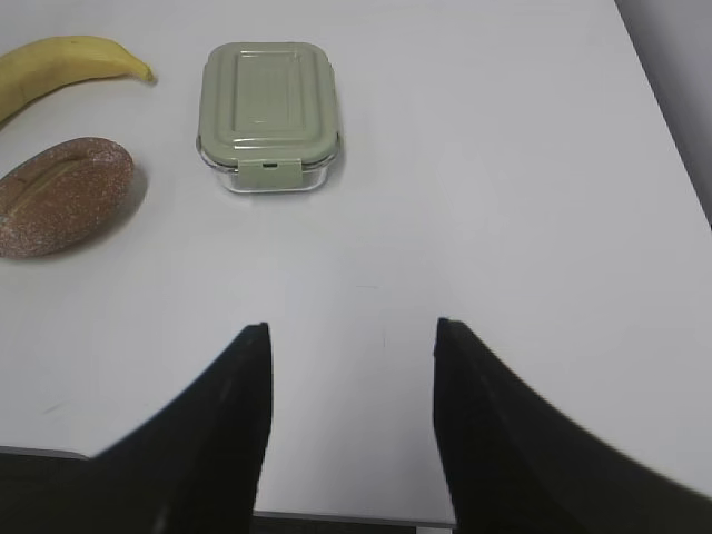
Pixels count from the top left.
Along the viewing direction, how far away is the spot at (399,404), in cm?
About 34.4cm

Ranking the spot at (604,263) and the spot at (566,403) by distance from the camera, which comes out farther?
The spot at (604,263)

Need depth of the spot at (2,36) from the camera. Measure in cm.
About 53.7cm

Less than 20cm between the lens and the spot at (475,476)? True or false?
True

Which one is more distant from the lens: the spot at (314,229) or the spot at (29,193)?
The spot at (314,229)

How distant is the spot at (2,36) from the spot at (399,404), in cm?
About 52.0cm

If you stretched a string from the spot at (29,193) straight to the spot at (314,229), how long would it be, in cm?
About 19.1cm

